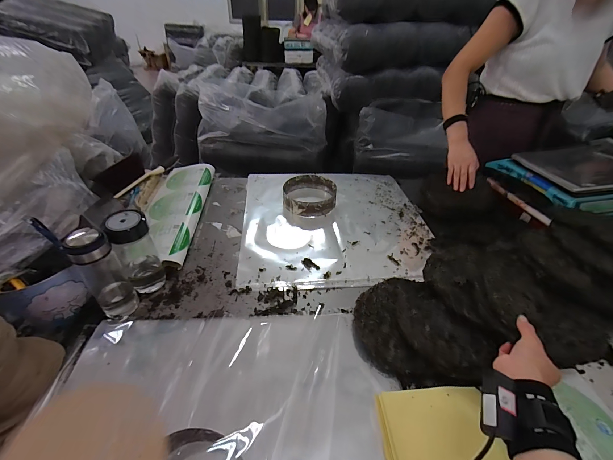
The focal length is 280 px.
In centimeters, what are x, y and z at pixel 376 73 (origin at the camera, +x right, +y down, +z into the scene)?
(34.6, -77.8, 140.9)

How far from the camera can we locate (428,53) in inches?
55.71

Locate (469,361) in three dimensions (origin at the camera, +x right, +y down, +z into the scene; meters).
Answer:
(0.279, 0.226, 0.487)

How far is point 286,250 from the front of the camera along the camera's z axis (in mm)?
761

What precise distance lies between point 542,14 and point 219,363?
1177mm

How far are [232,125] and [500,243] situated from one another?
1320mm

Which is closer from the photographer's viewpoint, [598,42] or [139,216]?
[139,216]

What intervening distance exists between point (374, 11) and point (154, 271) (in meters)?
1.502

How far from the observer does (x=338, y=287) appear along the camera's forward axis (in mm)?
676

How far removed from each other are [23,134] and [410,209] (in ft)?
3.447

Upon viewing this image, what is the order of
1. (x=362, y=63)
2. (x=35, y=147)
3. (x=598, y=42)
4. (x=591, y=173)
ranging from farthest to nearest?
(x=362, y=63), (x=591, y=173), (x=598, y=42), (x=35, y=147)

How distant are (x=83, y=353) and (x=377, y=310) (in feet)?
1.866

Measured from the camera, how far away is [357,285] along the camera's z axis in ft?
2.228

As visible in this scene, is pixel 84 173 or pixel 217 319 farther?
pixel 84 173

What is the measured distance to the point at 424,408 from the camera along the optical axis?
453mm

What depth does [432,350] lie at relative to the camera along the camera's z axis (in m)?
0.498

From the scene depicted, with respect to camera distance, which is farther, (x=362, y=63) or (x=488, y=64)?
(x=362, y=63)

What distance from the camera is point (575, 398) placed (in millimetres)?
449

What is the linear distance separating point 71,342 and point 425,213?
3.036ft

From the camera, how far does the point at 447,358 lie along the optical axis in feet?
1.606

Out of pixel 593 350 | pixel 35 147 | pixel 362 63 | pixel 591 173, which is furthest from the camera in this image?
pixel 362 63

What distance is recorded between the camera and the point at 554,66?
82.8cm

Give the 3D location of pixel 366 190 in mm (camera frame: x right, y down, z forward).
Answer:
(208, -137, 991)
